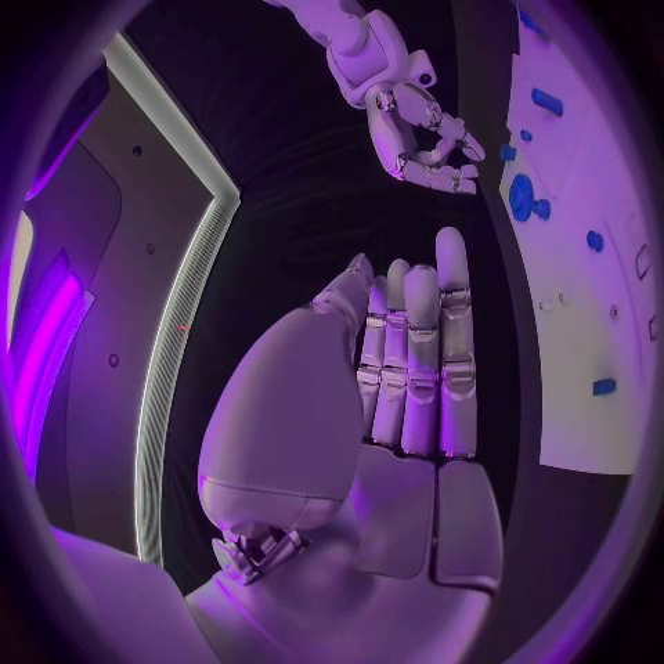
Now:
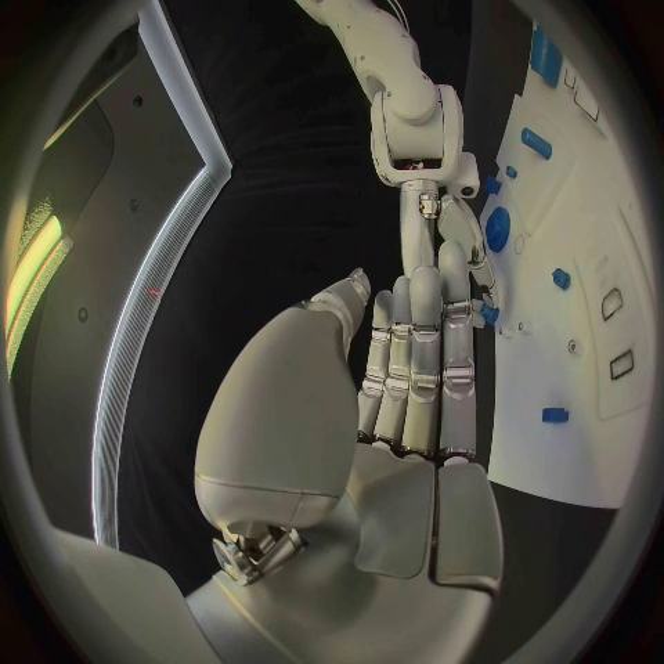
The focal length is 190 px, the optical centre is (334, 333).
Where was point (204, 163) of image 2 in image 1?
[212, 196]
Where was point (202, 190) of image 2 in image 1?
[214, 221]
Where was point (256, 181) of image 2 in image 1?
[266, 202]
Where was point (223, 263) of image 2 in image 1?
[245, 287]
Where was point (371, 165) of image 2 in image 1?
[375, 156]
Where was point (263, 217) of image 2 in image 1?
[278, 235]
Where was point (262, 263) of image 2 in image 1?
[283, 280]
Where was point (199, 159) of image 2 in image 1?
[207, 193]
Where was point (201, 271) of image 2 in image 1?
[224, 300]
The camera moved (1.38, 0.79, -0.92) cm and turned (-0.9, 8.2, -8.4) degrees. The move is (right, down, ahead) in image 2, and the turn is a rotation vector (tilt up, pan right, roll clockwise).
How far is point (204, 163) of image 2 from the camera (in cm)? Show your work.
Match in image 1: (212, 196)
Lens distortion: too large to triangulate
Depth by eye ≈ 101.1 cm
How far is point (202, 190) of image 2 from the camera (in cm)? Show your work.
Match in image 1: (214, 221)
Lens distortion: too large to triangulate
Depth by eye ≈ 106.9 cm
